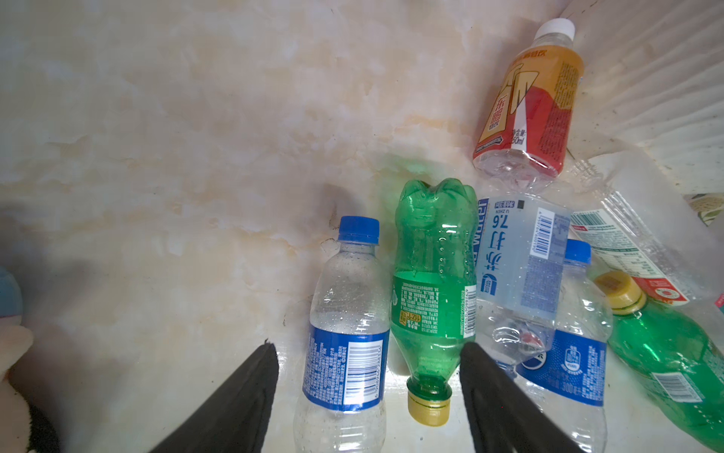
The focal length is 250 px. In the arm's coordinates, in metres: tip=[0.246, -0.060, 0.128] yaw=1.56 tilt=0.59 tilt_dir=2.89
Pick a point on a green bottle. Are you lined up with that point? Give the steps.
Green bottle: at (430, 274)
Going straight down, the gripper lands at: (349, 315)
Gap right in the picture ≈ 0.052 m
Gap up in the picture ≈ 0.023 m
Picture right, in the arm's axes = (cos(yaw), sin(yaw)) = (cos(1.56), sin(1.56)) = (0.011, 1.000)
Picture up, in the arm's axes = (-sin(yaw), cos(yaw)) = (-1.000, 0.011)
Move = gap right × picture right + gap up × picture up = 0.052 × (0.011, 1.000) + 0.023 × (-1.000, 0.011) = (-0.022, 0.052) m
Goal = tip + move = (0.246, -0.060) + (-0.022, 0.052) = (0.224, -0.008) m
Length of the move = √((-0.022)² + 0.052²) = 0.056 m
Lined up (within 0.02 m)? 0.056 ≥ 0.02, so no
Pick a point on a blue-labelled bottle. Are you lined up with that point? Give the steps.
Blue-labelled bottle: at (344, 333)
Going straight down, the gripper lands at: (349, 315)
Gap right in the picture ≈ -0.004 m
Gap up in the picture ≈ -0.009 m
Picture right, in the arm's axes = (cos(yaw), sin(yaw)) = (cos(1.56), sin(1.56)) = (0.011, 1.000)
Picture up, in the arm's axes = (-sin(yaw), cos(yaw)) = (-1.000, 0.011)
Move = gap right × picture right + gap up × picture up = -0.004 × (0.011, 1.000) + (-0.009) × (-1.000, 0.011) = (0.009, -0.004) m
Goal = tip + move = (0.246, -0.060) + (0.009, -0.004) = (0.255, -0.064) m
Length of the move = √(0.009² + (-0.004)²) = 0.010 m
Lined up (within 0.02 m)? 0.010 < 0.02, so yes
